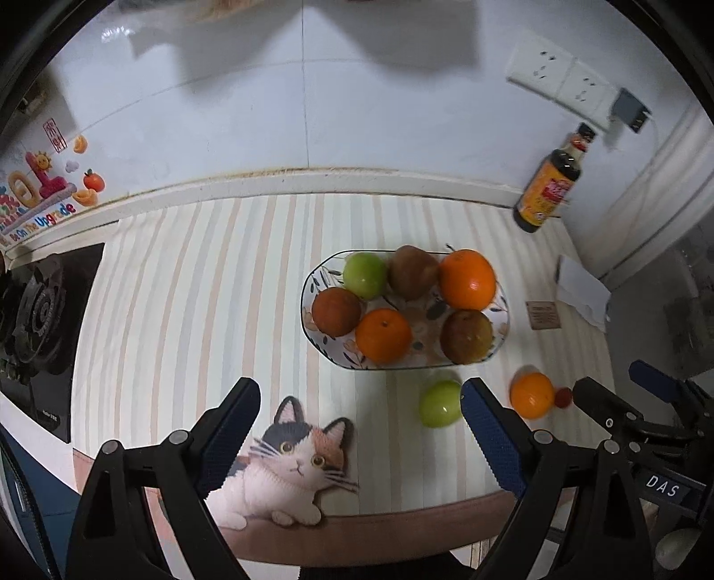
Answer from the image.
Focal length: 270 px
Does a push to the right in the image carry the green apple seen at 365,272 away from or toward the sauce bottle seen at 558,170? toward
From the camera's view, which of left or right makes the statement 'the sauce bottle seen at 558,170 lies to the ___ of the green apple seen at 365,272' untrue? left
